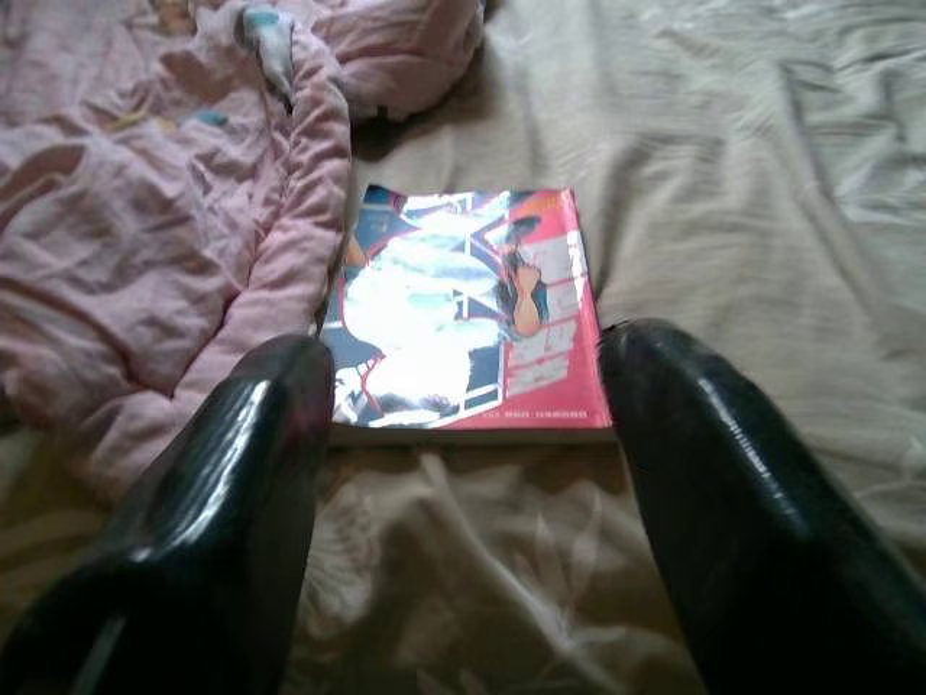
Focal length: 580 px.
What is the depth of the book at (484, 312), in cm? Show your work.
Actual size ≈ 14.8 cm
Edges: (329, 312), (595, 312)
Size in pixels = 595 - 329 = 266 px
Distance = focal length × actual size / size in pixels = 580 × 14.8 / 266 = 32.3 cm
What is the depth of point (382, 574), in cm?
24.3
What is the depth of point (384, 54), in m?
0.496
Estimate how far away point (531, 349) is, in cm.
29.8
